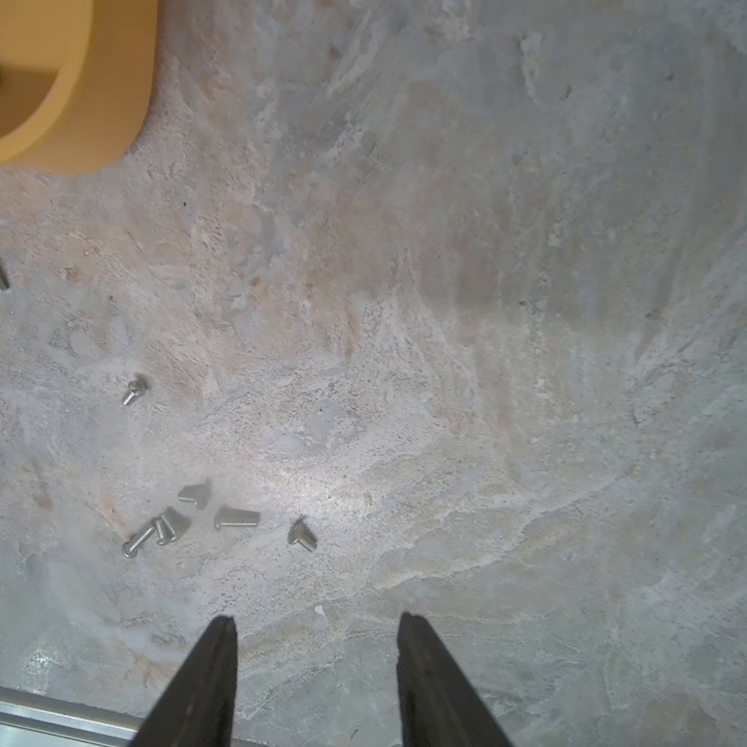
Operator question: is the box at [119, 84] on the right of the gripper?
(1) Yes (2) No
2
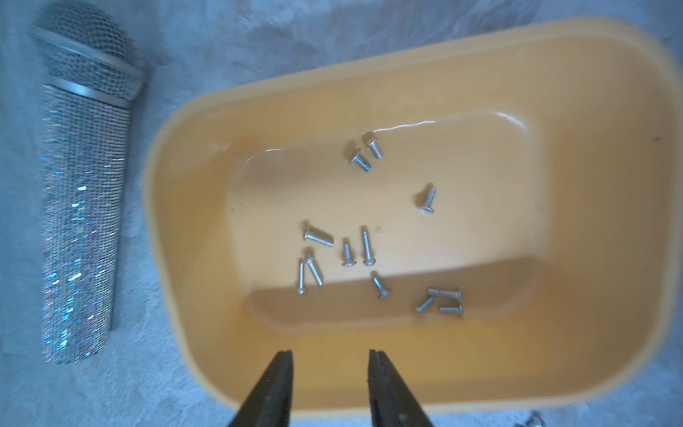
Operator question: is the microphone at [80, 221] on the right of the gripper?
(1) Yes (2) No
2
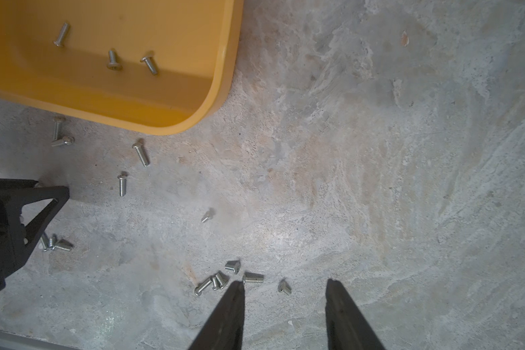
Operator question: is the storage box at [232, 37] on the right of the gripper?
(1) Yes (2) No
2
